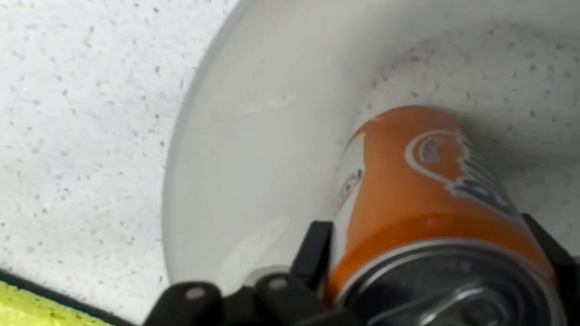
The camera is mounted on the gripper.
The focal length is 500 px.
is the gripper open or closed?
partly open, around a can
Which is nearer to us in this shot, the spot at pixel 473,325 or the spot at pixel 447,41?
It looks like the spot at pixel 473,325 is nearer.
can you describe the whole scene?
an orange drink can with a silver top is between the dark fingers of a gripper at the bottom right. behind it is a pale, translucent round bowl or dish on a white surface with grey speckles. something yellow-green with a dark edge pokes into the bottom left corner.
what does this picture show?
a black gripper around an orange soda can, over a pale translucent bowl or dish on a speckled white surface.
